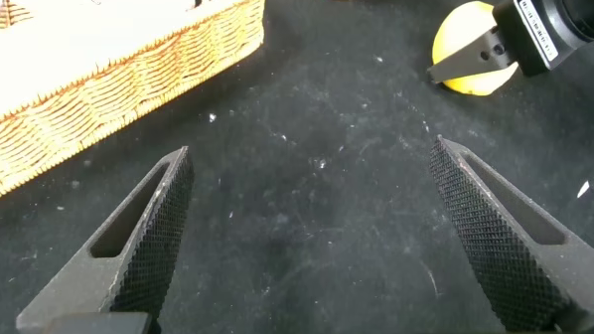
> Compute the depth of pixel (291,204) in camera coordinates.
Estimated at 23.0 cm.
> How far does pixel (124,234) sit from pixel (291,204)?
They're about 15.6 cm apart.
> Is pixel (417,280) nearer to the camera than pixel (499,283), or the other way round?
The nearer one is pixel (499,283).
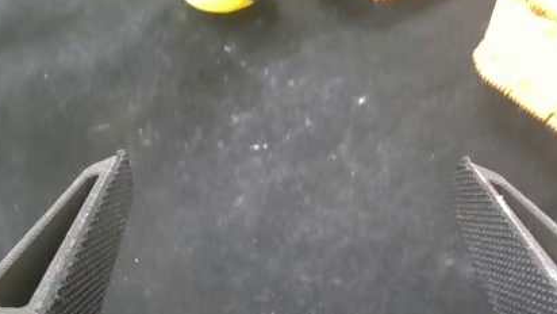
> Compute the depth of pixel (269,80) in camera coordinates.
Estimated at 32.3 cm.
> How far does pixel (427,133) sit from pixel (426,298)?
They're about 10.3 cm apart.
> Is pixel (426,298) nearer to the camera than pixel (191,22), or the other way round?
The nearer one is pixel (426,298).
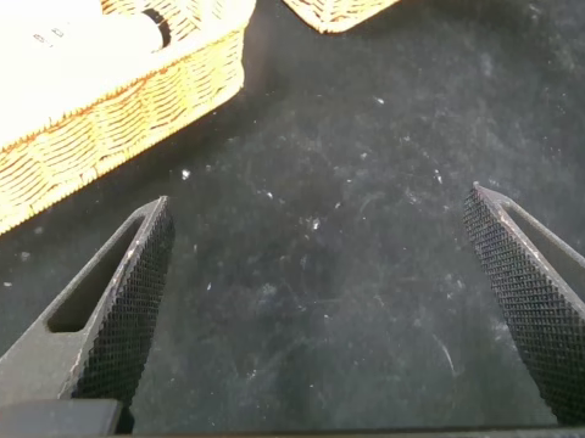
> Compute the depth of pixel (334,413) in camera coordinates.
Estimated at 21.3 cm.
> How far does pixel (235,136) sit from pixel (0,404)?
They're about 23.0 cm apart.
> Is pixel (161,88) nearer to the camera than pixel (235,136), or the other way round?
The nearer one is pixel (161,88).
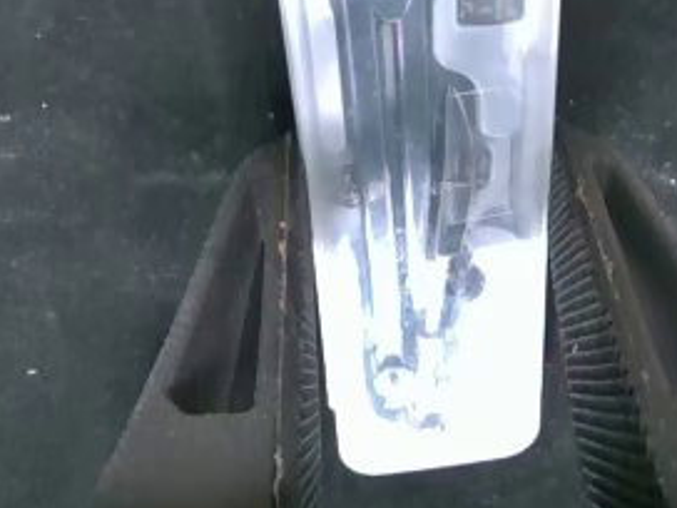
> Compute the depth of pixel (396,305) in camera coordinates.
Estimated at 12.4 cm.
> How far does pixel (396,305) sit from pixel (357,73)?
They're about 3.7 cm apart.
